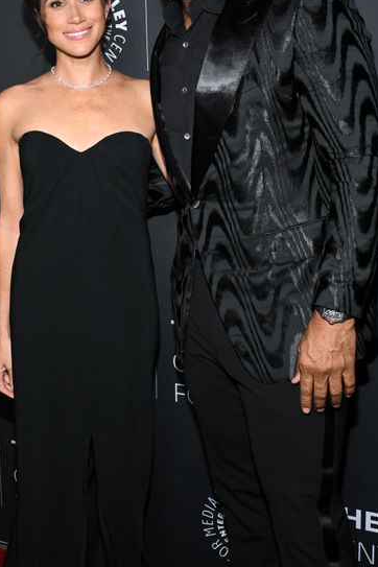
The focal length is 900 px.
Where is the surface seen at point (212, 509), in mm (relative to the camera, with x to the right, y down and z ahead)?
(73, 697, 2759)

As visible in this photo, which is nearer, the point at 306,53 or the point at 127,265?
the point at 306,53

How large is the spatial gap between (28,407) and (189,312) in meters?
0.51

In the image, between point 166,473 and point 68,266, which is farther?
point 166,473

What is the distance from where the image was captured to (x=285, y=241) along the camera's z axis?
191cm

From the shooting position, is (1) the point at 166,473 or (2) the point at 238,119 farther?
(1) the point at 166,473

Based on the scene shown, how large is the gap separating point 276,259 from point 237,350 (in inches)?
8.4

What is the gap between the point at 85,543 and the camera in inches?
92.2

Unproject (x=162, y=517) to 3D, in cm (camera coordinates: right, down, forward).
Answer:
(-8, 74, 284)

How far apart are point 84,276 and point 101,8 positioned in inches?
25.7

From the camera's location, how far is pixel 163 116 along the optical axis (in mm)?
2084

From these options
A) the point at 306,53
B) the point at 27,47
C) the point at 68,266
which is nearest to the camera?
the point at 306,53

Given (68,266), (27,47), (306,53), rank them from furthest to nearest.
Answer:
1. (27,47)
2. (68,266)
3. (306,53)

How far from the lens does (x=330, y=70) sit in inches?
70.2

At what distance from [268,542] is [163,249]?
899 mm

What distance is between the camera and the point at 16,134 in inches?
88.1

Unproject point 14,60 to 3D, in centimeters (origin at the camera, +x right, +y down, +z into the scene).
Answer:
(-54, -68, 280)

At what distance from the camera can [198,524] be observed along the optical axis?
279 cm

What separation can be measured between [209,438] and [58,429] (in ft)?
1.27

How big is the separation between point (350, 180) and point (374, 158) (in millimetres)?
61

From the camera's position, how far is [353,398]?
8.15 feet

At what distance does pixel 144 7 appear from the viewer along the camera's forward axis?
8.40 feet

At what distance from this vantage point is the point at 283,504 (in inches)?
76.1
